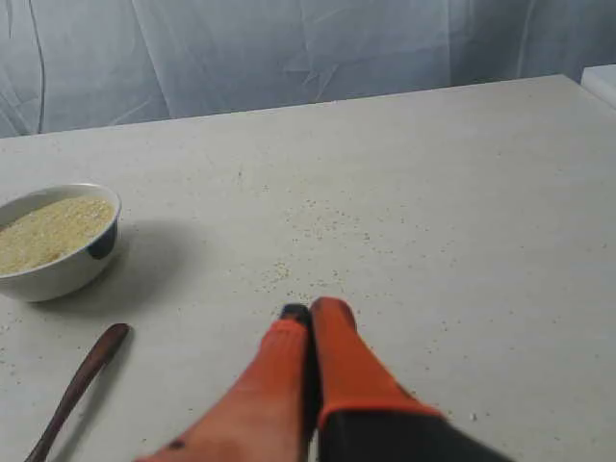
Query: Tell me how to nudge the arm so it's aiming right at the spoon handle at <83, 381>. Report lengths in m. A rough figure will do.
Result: 0.15 m to the left and 0.14 m down
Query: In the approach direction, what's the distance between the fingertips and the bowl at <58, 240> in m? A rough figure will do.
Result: 0.26 m
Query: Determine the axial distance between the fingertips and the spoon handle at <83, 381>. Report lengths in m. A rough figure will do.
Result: 0.16 m
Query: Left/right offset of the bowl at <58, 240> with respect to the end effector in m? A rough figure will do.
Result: 0.20 m to the left
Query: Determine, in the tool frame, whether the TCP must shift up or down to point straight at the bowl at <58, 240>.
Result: down
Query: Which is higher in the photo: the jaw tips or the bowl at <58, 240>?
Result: the bowl at <58, 240>
